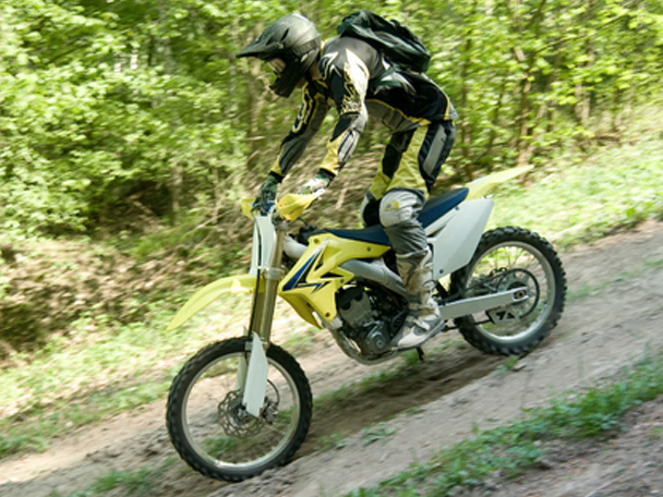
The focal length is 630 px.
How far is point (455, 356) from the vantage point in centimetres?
473

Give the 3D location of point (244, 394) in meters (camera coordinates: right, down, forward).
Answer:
(-0.50, 0.84, 3.62)

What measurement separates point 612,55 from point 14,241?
8.63 m

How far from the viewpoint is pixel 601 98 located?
386 inches

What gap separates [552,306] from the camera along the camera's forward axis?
446cm

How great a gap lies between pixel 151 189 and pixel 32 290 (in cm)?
339

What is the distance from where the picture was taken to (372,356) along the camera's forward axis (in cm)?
395

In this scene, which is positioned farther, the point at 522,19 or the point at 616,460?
the point at 522,19

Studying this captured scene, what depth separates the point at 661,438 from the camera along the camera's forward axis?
257 centimetres

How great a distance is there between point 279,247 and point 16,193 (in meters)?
6.38

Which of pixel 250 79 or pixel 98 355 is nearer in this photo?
pixel 98 355

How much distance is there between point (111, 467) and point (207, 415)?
1.12m

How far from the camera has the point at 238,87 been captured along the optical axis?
31.3ft

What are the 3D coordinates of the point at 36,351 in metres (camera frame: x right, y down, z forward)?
(-3.95, 1.38, 8.42)

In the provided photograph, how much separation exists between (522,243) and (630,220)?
2428 mm

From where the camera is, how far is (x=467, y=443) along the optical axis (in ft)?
9.83

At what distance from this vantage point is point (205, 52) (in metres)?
9.62

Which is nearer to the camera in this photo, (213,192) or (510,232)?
(510,232)

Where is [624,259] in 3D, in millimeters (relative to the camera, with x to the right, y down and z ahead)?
(2534, 99, 5421)

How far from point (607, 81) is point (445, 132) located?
676 cm

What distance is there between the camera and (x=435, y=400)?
4051mm

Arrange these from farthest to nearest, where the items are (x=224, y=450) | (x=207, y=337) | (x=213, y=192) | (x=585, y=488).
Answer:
(x=213, y=192)
(x=207, y=337)
(x=224, y=450)
(x=585, y=488)

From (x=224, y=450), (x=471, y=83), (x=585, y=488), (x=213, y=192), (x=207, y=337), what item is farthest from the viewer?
(x=213, y=192)
